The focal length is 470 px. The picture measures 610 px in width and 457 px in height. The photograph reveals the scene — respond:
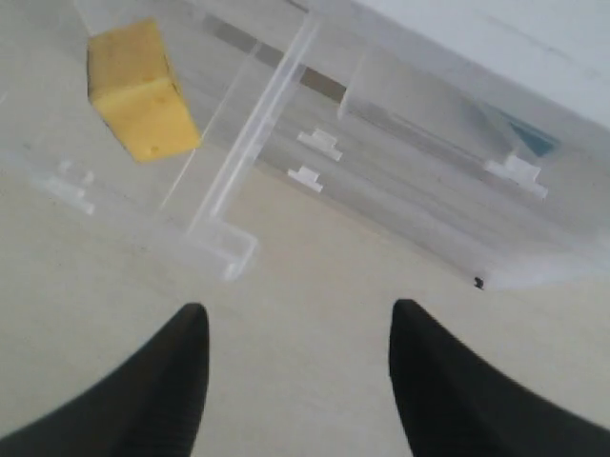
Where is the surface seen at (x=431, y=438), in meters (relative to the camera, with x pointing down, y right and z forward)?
(0.044, 0.025, 0.091)

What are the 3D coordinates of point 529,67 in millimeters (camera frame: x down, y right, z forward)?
(-48, 77, 162)

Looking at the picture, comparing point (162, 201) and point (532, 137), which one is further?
point (162, 201)

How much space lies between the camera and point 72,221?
364mm

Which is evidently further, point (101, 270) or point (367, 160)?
point (101, 270)

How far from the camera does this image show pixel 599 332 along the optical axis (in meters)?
0.384

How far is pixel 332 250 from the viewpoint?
379mm

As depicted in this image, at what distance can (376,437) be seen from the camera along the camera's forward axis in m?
0.351

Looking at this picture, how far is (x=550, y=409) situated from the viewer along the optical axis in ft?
0.234

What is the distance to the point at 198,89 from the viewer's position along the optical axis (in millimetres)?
321

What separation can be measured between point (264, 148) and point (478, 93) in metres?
0.203

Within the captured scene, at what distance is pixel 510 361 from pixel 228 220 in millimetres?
249

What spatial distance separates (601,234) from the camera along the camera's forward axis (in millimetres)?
234

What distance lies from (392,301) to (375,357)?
0.148 feet

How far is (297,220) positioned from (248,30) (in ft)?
0.594

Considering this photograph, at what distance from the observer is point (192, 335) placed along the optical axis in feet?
0.320

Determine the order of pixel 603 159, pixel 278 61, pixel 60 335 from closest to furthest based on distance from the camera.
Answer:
pixel 603 159 → pixel 278 61 → pixel 60 335
